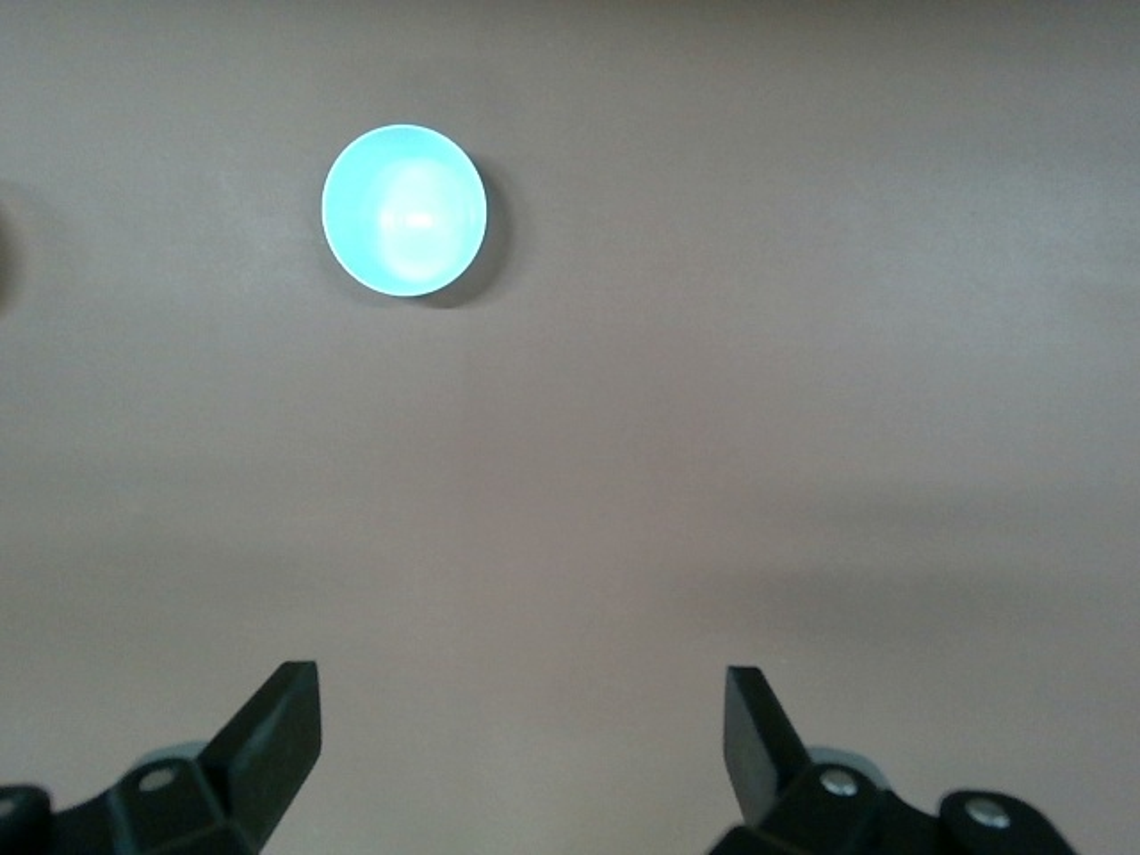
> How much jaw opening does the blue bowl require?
My estimate is 0.117 meters.
